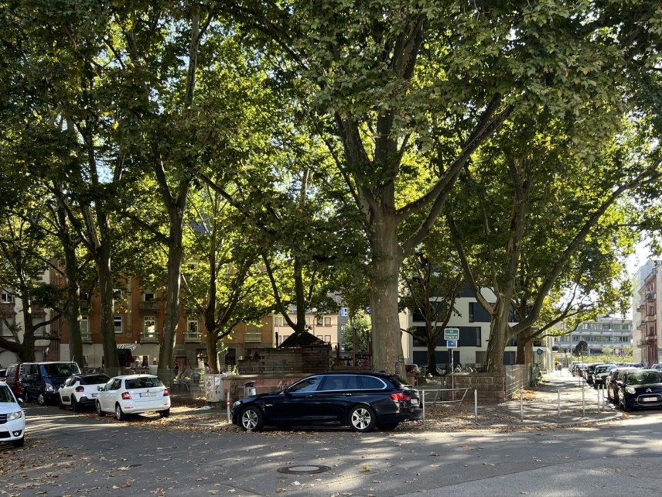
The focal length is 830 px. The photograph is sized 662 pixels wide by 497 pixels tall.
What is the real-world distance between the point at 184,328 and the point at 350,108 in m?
64.1

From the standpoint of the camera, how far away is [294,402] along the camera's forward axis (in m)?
19.3

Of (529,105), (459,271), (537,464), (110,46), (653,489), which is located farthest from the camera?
(459,271)

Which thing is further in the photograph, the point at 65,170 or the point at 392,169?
the point at 65,170

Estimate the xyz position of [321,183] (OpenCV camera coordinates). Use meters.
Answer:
(-0.37, -2.48, 32.04)

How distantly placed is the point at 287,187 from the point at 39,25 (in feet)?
50.0

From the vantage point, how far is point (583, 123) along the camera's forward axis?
1597cm

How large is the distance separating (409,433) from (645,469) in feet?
24.4

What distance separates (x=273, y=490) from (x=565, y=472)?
399 cm

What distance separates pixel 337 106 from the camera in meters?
16.9

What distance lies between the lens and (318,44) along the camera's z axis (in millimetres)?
17427

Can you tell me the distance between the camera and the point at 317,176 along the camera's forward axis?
29399 millimetres

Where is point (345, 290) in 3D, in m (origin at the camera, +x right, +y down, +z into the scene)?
(0.80, 2.36, 46.74)

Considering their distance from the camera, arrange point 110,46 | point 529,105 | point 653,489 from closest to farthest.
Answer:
point 653,489
point 529,105
point 110,46

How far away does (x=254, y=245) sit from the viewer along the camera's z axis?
2448 cm

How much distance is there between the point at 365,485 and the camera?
1082 centimetres

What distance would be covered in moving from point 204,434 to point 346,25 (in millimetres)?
9797

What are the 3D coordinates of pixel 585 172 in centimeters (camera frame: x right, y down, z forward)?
(954, -285, 3111)

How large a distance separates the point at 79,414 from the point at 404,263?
19174 mm

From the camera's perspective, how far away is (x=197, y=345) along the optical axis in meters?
78.7

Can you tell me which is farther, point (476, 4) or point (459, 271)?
point (459, 271)

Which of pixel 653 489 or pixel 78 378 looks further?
pixel 78 378

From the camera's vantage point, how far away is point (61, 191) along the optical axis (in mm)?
31039
